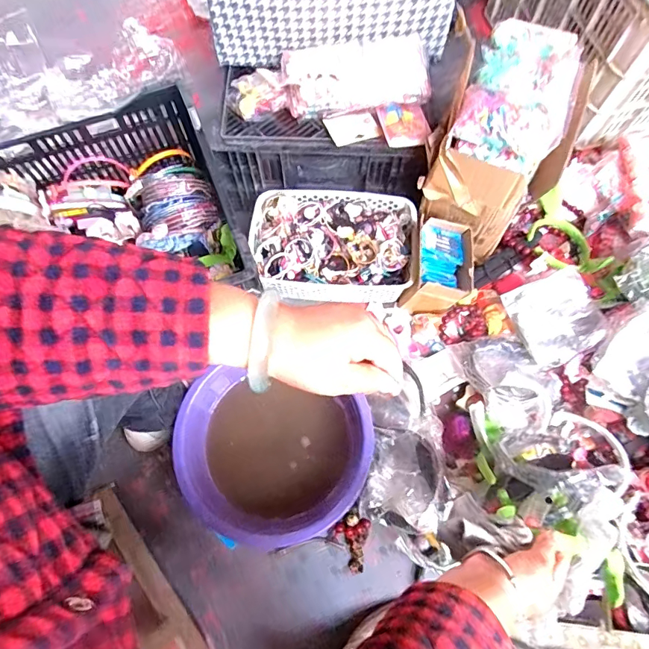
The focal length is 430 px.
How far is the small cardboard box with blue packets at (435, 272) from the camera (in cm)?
77.3
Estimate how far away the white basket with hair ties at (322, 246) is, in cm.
80.5
